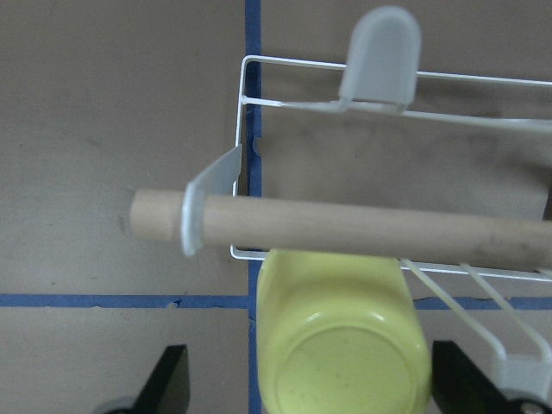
Compute the depth difference, the spot at pixel (132, 109) minus the cup at pixel (345, 344).
1) 39cm
2) 14cm
3) 23cm
4) 8cm
2)
How far away from the viewer does the spot at pixel (488, 17) sit?
1) 12cm
2) 25cm
2)
Along the viewing direction, how far away is the spot at pixel (373, 292)?
1) 13cm
2) 28cm
1)
How far off is the cup at pixel (345, 344) from the spot at pixel (241, 39)?
1) 44cm
2) 20cm
2)
